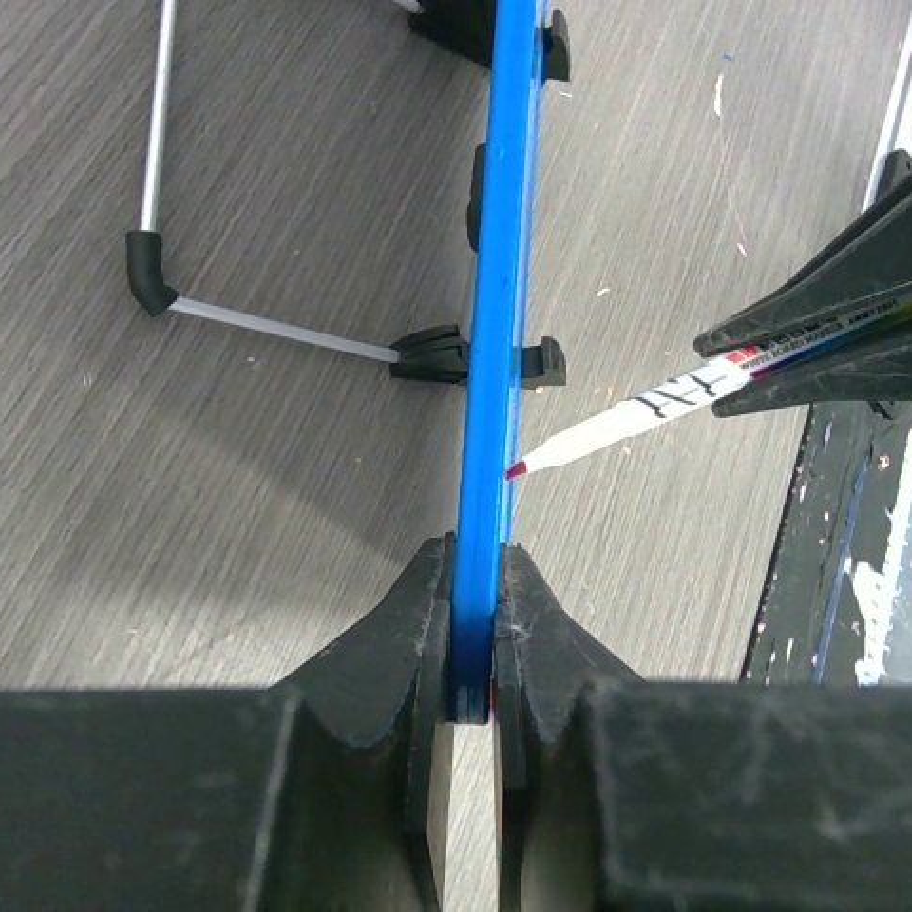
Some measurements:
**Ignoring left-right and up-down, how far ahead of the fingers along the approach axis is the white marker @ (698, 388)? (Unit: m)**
0.074 meters from the fingertips.

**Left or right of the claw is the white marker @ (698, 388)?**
Right, I think.

